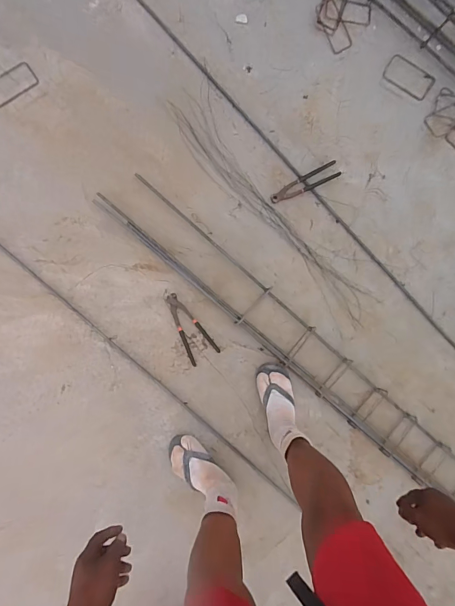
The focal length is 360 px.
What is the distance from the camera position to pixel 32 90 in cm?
106.4

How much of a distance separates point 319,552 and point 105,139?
114.6 centimetres

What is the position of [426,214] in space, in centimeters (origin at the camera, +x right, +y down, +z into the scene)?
(65.7, -29.3, 119.0)

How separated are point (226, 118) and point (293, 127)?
0.215 meters

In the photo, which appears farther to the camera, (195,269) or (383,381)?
(383,381)

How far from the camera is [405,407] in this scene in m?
1.221

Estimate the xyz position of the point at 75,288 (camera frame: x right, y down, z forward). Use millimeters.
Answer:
(-454, -43, 1073)

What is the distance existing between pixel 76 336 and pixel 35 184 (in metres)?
0.469

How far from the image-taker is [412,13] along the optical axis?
45.89 inches

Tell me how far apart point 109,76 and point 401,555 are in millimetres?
1778

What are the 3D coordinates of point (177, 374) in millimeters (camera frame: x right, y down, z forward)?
(-154, 220, 1104)

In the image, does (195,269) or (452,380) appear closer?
(195,269)

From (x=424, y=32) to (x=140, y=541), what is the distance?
1.866 metres

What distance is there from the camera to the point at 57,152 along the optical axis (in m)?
1.072

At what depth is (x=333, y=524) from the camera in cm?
60.2

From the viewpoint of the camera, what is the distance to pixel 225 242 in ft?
3.649

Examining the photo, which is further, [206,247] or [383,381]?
[383,381]

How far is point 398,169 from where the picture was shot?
1170 millimetres

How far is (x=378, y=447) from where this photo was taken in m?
1.156

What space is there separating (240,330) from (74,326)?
502 millimetres

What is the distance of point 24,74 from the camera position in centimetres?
106.0
